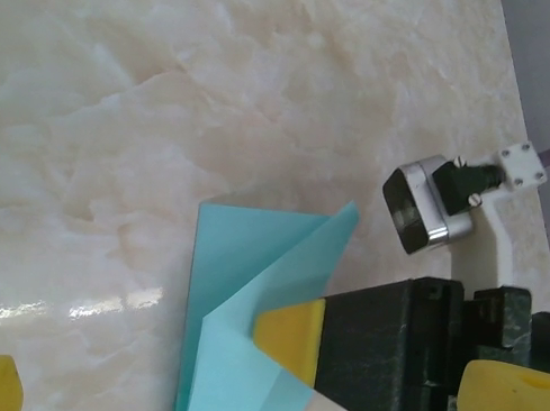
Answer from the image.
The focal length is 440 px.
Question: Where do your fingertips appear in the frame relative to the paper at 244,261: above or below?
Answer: Below.

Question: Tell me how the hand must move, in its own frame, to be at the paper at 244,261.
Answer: 0.2 centimetres to the right / 5.7 centimetres down / 14.2 centimetres forward.

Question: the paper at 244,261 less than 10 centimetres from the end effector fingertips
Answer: No.

